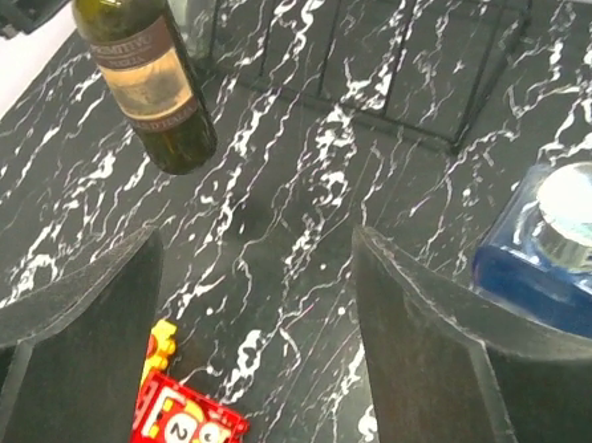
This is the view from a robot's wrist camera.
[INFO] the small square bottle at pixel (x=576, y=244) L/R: right
